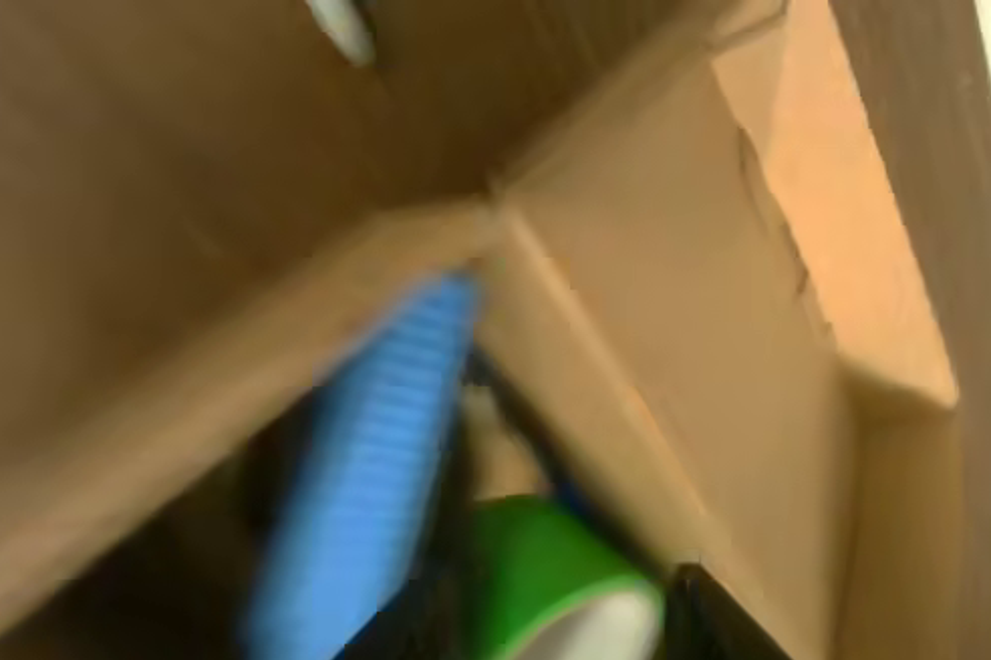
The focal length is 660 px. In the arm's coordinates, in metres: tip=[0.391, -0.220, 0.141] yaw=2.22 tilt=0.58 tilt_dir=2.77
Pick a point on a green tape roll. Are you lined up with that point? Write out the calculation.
Green tape roll: pixel (567, 602)
Where the gripper would land: (423, 461)
Error right in the image ≈ 0.044 m
Error up in the image ≈ -0.052 m
Image right, in the arm's axes = (cos(yaw), sin(yaw)) = (cos(2.22), sin(2.22)) = (-0.605, 0.797)
Image up, in the arm's axes = (-sin(yaw), cos(yaw)) = (-0.797, -0.605)
Move = error right × image right + error up × image up = 0.044 × (-0.605, 0.797) + (-0.052) × (-0.797, -0.605) = (0.015, 0.067) m
New position = tip + move = (0.391, -0.220) + (0.015, 0.067) = (0.406, -0.153) m
Length of the move = √(0.015² + 0.067²) = 0.069 m
Lined up (within 0.02 m)? 0.069 ≥ 0.02, so no
